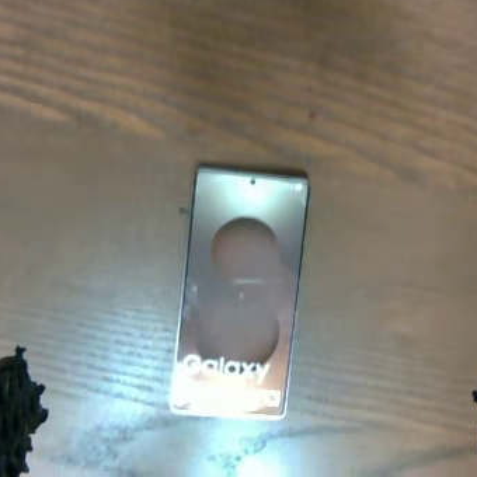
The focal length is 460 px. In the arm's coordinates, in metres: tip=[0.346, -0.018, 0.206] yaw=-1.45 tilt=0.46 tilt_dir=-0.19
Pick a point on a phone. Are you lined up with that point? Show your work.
Phone: at (249, 204)
Spot straight below the gripper: (221, 268)
Offset right in the picture ≈ 0.018 m
Offset up in the picture ≈ 0.042 m
Picture right, in the arm's axes = (cos(yaw), sin(yaw)) = (cos(-1.45), sin(-1.45)) = (0.121, -0.993)
Picture up, in the arm's axes = (-sin(yaw), cos(yaw)) = (0.993, 0.121)
Move = offset right × picture right + offset up × picture up = 0.018 × (0.121, -0.993) + 0.042 × (0.993, 0.121) = (0.044, -0.013) m
New position = tip + move = (0.346, -0.018) + (0.044, -0.013) = (0.390, -0.031) m
Distance to move = √(0.044² + (-0.013)²) = 0.046 m
Lined up (within 0.02 m)? 0.046 ≥ 0.02, so no
